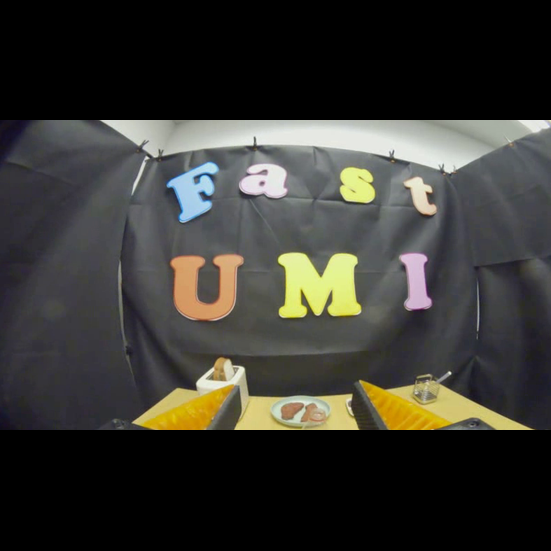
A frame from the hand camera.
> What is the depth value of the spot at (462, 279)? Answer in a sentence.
From the look of it, the spot at (462, 279) is 0.94m from the camera.
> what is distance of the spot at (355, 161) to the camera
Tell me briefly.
The camera depth at the spot at (355, 161) is 1.13m.
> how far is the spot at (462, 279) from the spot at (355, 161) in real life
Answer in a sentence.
The straight-line distance between the spot at (355, 161) and the spot at (462, 279) is 0.97m.
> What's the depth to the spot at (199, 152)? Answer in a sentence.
The camera's distance to the spot at (199, 152) comes out to 1.12m.
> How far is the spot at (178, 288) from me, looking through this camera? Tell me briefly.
The spot at (178, 288) lies at roughly 0.94m from the camera.
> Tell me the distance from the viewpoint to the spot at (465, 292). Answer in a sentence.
Looking through the camera, the spot at (465, 292) is about 0.92m away.
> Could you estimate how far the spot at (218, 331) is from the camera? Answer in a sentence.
In camera coordinates, the spot at (218, 331) has a depth of 0.89m.
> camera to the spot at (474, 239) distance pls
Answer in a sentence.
From the viewpoint of this photo, the spot at (474, 239) is 0.95m away.
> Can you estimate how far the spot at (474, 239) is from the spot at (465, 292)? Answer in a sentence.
A straight line from the spot at (465, 292) to the spot at (474, 239) would be 0.38m long.
